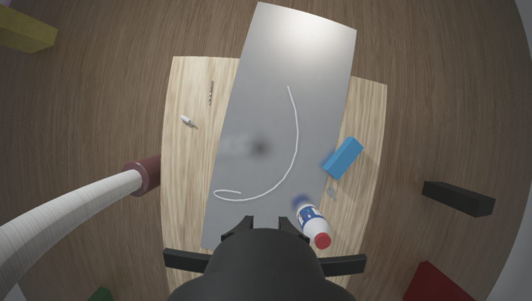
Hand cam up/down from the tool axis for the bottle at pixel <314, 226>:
Down.
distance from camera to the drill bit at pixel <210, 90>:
0.444 meters.
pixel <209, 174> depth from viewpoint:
0.465 meters.
